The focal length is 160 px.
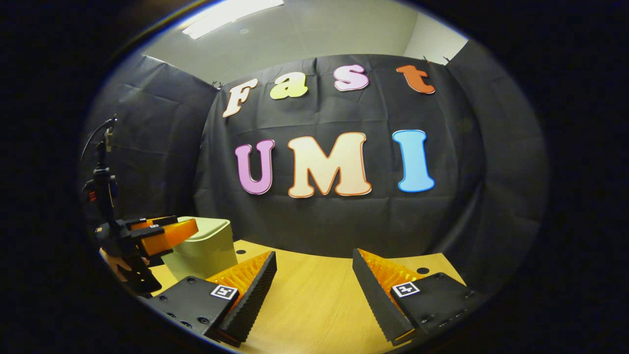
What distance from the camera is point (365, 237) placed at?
625mm

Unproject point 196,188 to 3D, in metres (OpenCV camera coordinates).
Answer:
(-0.895, 0.063, 0.925)

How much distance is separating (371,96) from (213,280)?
883mm

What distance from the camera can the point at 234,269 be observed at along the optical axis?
0.100 metres

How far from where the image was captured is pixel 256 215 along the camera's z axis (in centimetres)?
78.3

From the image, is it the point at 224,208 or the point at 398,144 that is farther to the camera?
the point at 224,208

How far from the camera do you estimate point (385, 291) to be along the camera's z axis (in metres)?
0.069

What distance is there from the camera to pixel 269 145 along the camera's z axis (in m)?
0.765

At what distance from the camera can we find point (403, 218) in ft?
1.897

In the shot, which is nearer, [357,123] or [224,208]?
[357,123]

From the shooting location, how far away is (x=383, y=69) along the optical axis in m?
0.629

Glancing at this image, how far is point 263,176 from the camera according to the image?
770 mm

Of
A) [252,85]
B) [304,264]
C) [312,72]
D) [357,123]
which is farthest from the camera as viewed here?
[252,85]

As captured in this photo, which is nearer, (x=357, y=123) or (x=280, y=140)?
(x=357, y=123)

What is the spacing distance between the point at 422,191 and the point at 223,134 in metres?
1.191

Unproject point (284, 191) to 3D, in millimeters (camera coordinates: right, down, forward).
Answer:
(-148, 54, 739)

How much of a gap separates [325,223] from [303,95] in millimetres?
766

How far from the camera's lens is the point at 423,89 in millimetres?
563

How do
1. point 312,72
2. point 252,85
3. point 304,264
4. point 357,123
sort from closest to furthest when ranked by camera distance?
point 304,264
point 357,123
point 312,72
point 252,85

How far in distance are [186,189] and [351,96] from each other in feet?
3.940

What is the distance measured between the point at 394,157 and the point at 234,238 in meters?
1.026

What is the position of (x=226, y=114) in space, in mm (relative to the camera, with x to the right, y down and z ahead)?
(-626, -534, 881)

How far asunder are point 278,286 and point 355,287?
27.1 cm
